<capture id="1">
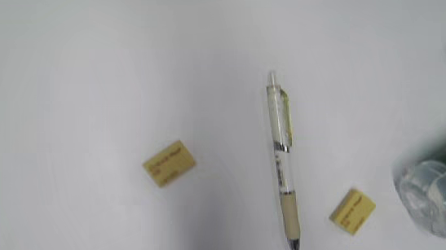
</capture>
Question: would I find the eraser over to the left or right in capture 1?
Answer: right

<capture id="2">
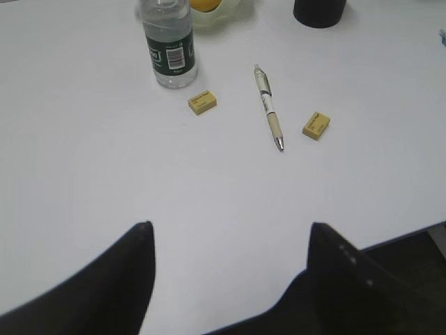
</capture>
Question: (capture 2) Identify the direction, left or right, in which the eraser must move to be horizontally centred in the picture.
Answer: left

